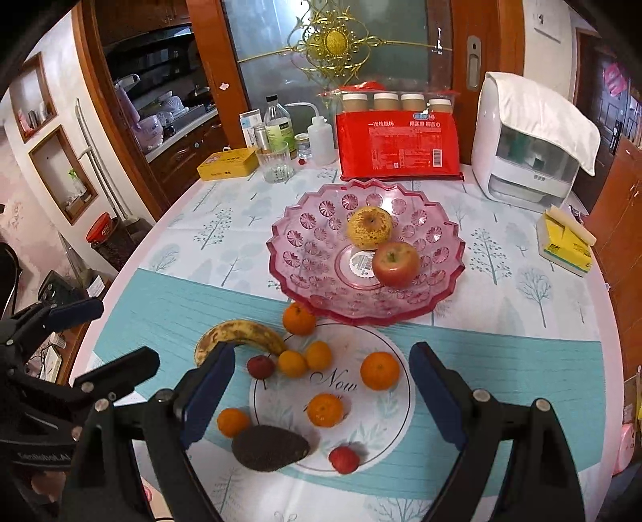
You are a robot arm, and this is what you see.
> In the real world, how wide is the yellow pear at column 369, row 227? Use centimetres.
7.0 cm.
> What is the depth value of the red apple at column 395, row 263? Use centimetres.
30.2 cm.
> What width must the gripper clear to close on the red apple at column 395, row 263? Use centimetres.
6.5 cm.
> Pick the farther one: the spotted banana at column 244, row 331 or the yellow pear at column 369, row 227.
The yellow pear.
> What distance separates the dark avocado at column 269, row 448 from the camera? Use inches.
7.9 in.
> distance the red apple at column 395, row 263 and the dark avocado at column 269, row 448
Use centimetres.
26.1 cm.
